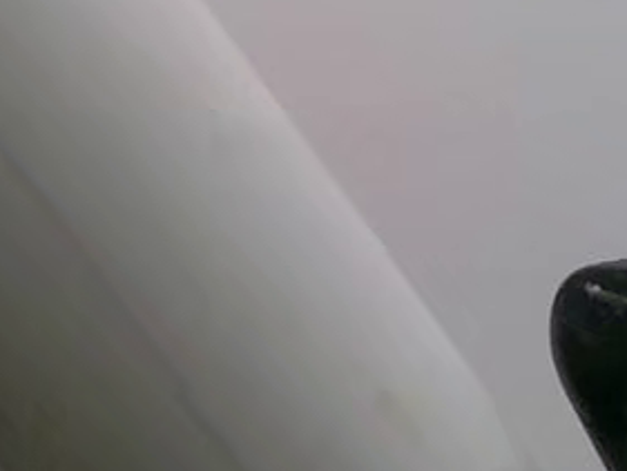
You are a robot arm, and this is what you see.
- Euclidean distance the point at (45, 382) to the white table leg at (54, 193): 1.3 centimetres.
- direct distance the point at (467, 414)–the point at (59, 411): 3.0 centimetres.
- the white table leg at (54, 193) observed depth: 5.8 centimetres.
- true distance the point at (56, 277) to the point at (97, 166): 0.8 centimetres.
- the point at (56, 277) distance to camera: 5.9 centimetres.
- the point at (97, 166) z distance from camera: 5.9 centimetres.
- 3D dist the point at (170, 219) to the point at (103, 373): 1.1 centimetres.
